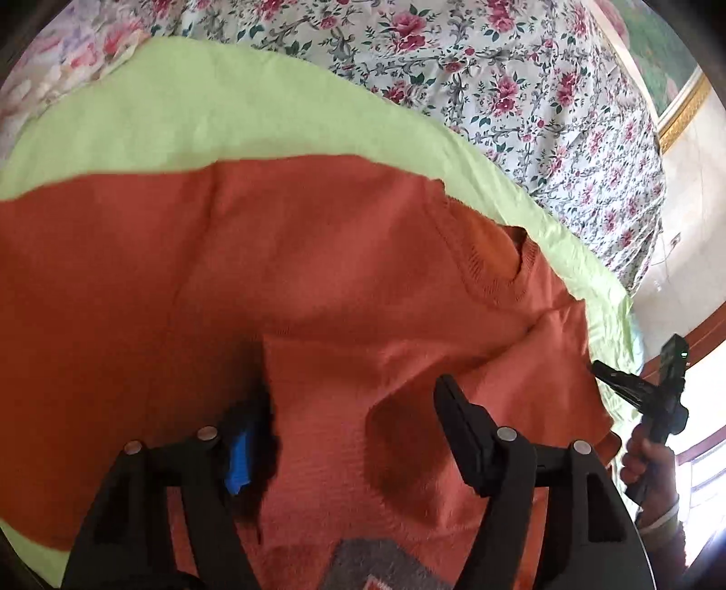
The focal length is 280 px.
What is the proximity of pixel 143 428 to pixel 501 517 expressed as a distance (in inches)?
5.15

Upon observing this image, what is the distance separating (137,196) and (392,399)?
0.588 ft

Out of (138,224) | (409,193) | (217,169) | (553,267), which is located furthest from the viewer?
(553,267)

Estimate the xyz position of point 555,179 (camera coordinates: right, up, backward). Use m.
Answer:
(0.331, 0.214, -0.350)

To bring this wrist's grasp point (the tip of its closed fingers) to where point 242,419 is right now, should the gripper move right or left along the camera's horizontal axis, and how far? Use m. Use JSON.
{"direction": "left", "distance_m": 0.037}

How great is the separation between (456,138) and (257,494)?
1.277ft

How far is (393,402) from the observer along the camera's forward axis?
0.459 feet

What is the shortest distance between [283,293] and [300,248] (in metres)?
0.03

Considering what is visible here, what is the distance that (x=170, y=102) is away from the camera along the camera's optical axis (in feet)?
0.46

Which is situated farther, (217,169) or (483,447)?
(217,169)

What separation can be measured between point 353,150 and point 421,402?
0.645 feet

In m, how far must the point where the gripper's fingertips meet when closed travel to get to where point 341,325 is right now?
0.03

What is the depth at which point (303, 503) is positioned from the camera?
89mm

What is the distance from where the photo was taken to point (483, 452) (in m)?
0.07

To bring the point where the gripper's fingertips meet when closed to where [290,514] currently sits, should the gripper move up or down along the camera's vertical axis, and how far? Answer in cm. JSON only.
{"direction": "down", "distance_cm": 4.7}

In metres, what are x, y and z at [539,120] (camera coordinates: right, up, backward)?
(0.255, 0.261, -0.268)

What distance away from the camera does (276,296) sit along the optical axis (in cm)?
13.1

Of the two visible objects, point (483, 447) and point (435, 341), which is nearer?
point (483, 447)

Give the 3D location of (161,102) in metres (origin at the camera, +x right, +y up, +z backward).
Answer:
(-0.156, 0.162, -0.137)

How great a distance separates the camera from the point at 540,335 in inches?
9.43

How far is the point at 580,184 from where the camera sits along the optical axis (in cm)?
36.1

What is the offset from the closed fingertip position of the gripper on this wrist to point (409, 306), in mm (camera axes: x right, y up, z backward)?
(33, 35, -45)

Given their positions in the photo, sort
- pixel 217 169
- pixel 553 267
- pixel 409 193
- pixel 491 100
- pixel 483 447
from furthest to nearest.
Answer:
1. pixel 553 267
2. pixel 491 100
3. pixel 409 193
4. pixel 217 169
5. pixel 483 447

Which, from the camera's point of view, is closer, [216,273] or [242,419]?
[242,419]

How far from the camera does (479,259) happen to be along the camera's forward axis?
228 mm

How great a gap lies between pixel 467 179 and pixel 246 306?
0.29 m

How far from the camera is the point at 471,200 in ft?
0.92
